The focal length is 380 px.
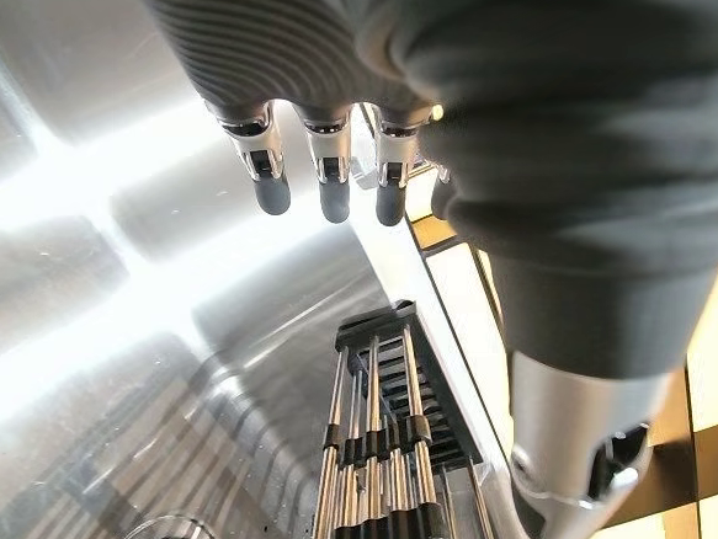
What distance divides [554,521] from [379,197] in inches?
5.56

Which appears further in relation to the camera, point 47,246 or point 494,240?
point 47,246

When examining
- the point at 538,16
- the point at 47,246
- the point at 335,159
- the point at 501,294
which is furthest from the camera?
the point at 47,246

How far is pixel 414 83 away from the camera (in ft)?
0.211

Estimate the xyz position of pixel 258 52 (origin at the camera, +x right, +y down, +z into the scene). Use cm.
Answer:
(-2.0, -4.3, 8.0)

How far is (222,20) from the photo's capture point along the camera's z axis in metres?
0.074

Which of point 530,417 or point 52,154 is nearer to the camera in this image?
point 530,417

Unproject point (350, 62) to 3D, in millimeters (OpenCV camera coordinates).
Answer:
(-2, -41, 80)

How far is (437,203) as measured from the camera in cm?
8.9

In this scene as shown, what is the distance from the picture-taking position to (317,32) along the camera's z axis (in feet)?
0.240

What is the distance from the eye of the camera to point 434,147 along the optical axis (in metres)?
0.065

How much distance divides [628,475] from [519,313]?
40 mm

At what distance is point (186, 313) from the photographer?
38.5cm

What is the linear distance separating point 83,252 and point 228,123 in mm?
284

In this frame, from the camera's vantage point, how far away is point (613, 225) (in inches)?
1.99

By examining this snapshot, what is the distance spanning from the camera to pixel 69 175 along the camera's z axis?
0.344 meters

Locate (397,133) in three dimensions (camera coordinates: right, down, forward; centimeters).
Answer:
(1.4, -4.9, 14.2)

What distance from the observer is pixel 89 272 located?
0.327m

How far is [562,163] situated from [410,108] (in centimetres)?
6.3

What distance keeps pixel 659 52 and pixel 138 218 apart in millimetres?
393

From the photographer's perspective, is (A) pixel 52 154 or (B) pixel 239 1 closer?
(B) pixel 239 1

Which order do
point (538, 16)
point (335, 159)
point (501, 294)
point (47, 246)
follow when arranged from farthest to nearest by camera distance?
point (47, 246) → point (335, 159) → point (501, 294) → point (538, 16)
